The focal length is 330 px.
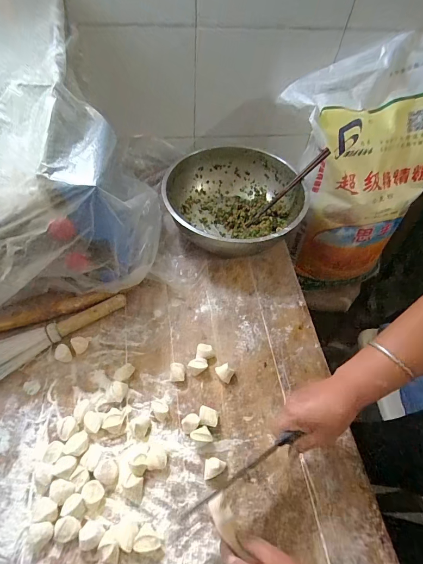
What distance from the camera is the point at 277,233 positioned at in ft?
2.023

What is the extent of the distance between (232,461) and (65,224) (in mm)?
422

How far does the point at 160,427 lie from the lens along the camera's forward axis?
51.3cm

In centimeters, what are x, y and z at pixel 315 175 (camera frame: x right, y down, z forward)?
(25.4, -26.1, 80.9)

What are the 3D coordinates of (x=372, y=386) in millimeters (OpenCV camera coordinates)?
(197, 128, 404)

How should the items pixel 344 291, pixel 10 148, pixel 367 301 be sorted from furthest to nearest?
pixel 367 301
pixel 344 291
pixel 10 148

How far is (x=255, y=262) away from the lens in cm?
71.2

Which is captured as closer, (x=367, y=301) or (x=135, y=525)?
(x=135, y=525)

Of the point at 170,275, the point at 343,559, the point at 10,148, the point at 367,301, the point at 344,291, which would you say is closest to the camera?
the point at 343,559

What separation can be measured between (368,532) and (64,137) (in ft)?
2.293

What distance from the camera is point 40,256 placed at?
1.593 ft

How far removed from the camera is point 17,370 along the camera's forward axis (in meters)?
0.555

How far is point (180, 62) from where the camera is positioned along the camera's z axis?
838 millimetres

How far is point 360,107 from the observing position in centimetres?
77.2

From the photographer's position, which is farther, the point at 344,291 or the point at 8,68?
the point at 344,291

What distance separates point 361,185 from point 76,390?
2.441ft

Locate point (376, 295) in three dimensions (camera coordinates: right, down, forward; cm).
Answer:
(68.7, 5.8, 137.1)

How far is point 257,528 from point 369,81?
2.969ft

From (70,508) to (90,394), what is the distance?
153mm

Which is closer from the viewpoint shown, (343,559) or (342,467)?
(343,559)

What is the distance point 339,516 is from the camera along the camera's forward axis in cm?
45.5

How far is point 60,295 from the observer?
61.2cm

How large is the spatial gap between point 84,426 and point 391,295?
128.0cm
